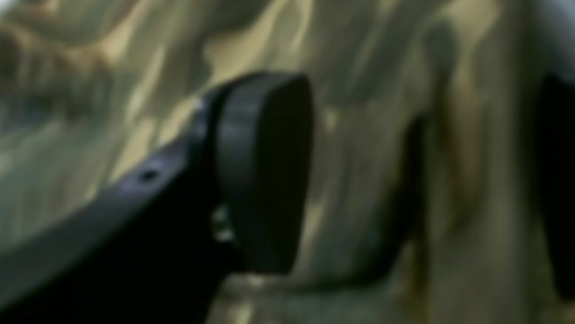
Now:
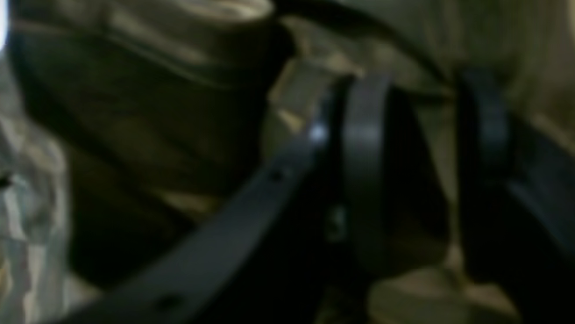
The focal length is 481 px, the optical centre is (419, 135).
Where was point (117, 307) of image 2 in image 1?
on the gripper
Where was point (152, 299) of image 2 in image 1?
on the gripper
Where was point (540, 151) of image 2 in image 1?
on the gripper
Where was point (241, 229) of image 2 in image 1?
on the gripper
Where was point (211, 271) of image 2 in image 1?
on the gripper
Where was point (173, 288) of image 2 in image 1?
on the gripper
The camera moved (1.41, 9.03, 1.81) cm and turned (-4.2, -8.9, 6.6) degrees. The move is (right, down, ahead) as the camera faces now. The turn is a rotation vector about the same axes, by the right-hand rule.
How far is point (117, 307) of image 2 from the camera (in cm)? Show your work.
Same point in image 1: it moves with the camera, so can't triangulate
Depth: about 5.7 cm
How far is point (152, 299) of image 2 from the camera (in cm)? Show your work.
Same point in image 1: it moves with the camera, so can't triangulate
Depth: about 5.8 cm
